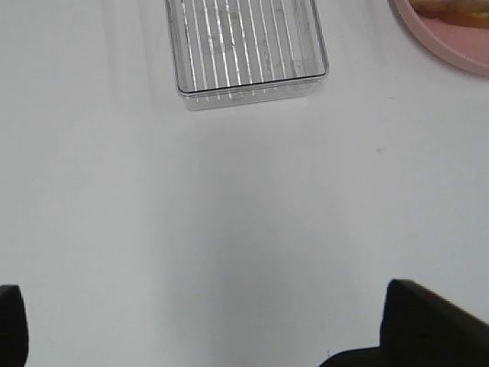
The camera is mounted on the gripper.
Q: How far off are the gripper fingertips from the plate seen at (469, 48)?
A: Distance from the claw tips to the plate seen at (469, 48) is estimated at 44.5 centimetres.
